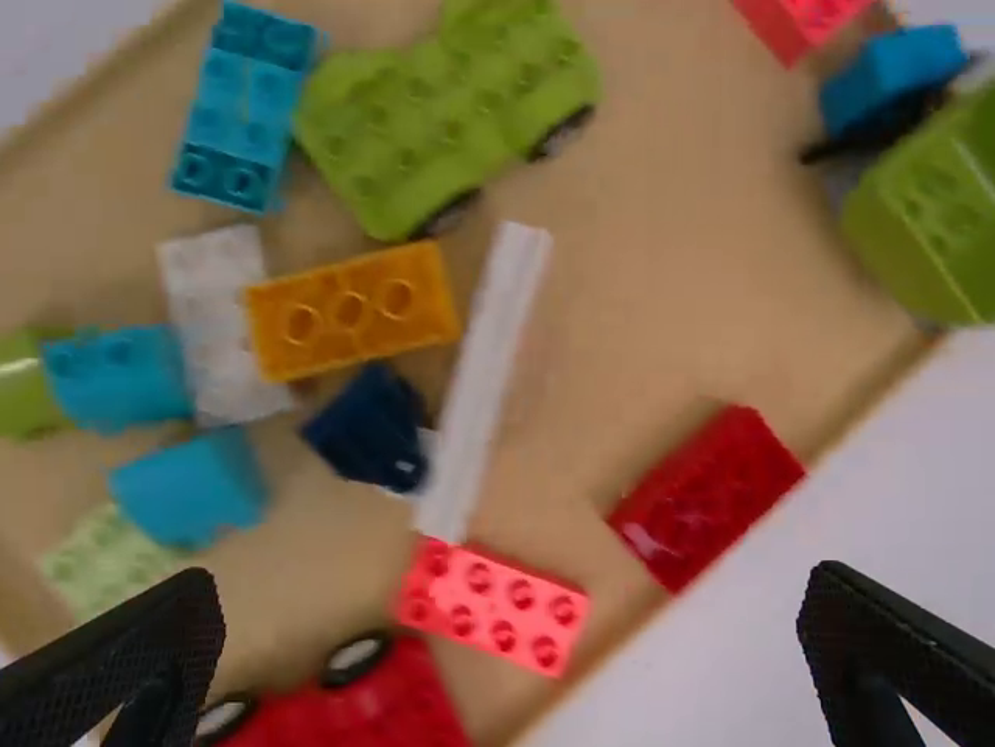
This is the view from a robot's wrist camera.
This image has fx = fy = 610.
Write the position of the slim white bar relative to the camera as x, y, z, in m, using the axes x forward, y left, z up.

(0.183, 0.008, -0.001)

